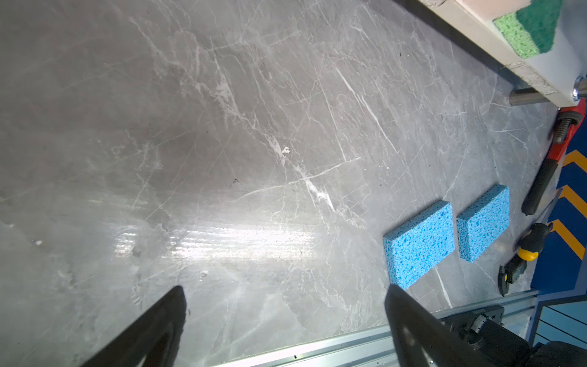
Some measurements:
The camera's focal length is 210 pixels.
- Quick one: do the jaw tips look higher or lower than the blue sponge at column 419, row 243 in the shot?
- The jaw tips are lower in the shot.
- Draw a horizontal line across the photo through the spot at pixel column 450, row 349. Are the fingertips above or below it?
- In the photo, the fingertips are above the spot at pixel column 450, row 349.
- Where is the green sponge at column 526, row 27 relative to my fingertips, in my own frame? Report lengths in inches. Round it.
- Estimate: 8 in to the right, 5 in up and 6 in forward.
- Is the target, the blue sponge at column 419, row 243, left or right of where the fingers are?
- right
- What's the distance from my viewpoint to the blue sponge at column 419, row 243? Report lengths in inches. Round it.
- Close to 11 in.
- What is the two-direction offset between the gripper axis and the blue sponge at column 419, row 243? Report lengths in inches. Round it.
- Aligning the claw with the blue sponge at column 419, row 243 in gripper coordinates takes 7 in to the right and 4 in down.
